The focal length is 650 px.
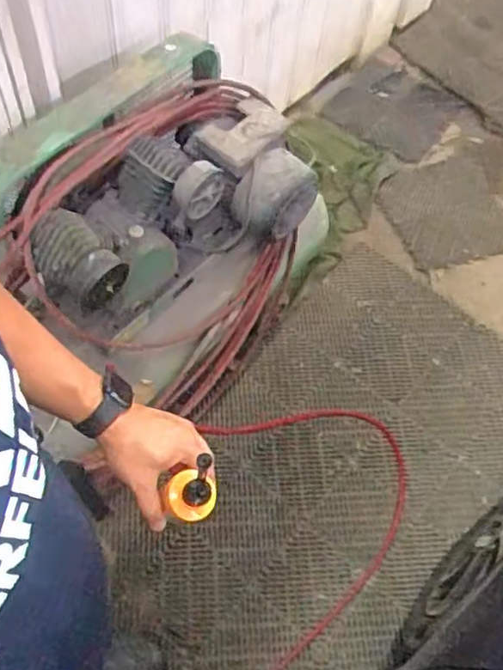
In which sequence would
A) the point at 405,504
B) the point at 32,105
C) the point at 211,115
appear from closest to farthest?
the point at 32,105, the point at 211,115, the point at 405,504

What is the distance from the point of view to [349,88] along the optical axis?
2413mm

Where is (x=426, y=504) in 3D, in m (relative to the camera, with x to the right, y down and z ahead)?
(0.446, 0.431, 1.670)

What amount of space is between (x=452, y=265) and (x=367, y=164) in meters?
0.452

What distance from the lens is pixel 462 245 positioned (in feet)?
6.864

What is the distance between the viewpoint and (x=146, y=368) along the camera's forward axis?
4.331ft

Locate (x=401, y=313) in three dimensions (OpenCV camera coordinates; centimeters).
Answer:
(44.9, -6.6, 195.3)

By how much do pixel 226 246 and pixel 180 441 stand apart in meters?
0.827

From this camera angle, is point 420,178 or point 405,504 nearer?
point 405,504

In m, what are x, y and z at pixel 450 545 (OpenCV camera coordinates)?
(0.484, 0.510, 1.598)

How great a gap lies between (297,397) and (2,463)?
1496 mm

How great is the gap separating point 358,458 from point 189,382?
54.1cm

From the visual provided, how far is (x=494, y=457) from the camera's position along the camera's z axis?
1.721 m

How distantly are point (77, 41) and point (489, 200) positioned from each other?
1451 millimetres

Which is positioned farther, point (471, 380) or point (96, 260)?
point (471, 380)

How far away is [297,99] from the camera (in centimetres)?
236.3

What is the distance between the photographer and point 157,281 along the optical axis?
126.1 cm

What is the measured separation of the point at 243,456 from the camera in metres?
1.714

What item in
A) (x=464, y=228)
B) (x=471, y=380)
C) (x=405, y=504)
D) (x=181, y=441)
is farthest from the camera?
(x=464, y=228)

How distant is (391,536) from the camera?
1.605m

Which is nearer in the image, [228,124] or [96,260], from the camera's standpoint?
[96,260]

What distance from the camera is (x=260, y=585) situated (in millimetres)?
1560

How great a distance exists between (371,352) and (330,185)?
0.631 m
